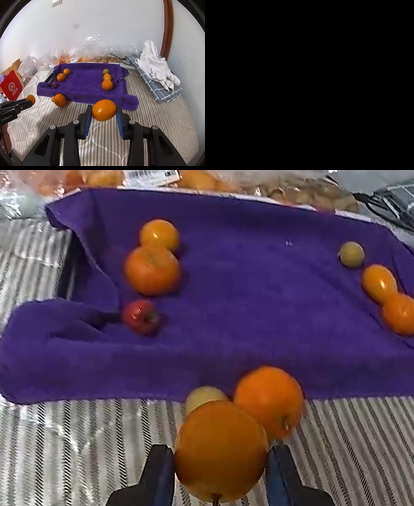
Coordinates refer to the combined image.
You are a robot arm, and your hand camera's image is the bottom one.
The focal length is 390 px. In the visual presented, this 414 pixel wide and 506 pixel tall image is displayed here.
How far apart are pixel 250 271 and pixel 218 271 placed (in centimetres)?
2.9

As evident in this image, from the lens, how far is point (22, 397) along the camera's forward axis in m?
0.21

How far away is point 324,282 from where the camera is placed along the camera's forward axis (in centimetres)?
34.9

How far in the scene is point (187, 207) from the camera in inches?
14.13

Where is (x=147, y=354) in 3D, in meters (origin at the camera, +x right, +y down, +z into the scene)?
(-0.032, 0.009, 0.212)

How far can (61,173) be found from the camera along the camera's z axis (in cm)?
34.5

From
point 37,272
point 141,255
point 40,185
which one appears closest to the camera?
point 141,255

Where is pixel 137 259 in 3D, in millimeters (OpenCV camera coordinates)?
(-50, -57, 277)

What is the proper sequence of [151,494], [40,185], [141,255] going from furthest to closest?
[40,185] → [141,255] → [151,494]

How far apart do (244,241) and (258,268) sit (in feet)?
0.15

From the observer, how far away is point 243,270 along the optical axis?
13.28 inches

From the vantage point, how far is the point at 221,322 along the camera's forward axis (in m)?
0.28

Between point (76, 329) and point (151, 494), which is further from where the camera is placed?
point (76, 329)

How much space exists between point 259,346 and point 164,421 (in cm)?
7.1

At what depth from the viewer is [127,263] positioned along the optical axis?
0.918 ft

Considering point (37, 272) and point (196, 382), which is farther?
point (37, 272)

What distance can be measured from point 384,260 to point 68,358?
33.4 cm

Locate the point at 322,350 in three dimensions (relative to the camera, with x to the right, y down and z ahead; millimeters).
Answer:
(71, 7, 235)

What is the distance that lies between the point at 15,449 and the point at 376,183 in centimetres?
51.7

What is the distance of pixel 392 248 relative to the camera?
38.4 cm

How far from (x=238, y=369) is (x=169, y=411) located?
4.8 centimetres

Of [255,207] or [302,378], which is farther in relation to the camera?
[255,207]

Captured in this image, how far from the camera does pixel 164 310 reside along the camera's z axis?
0.928 ft
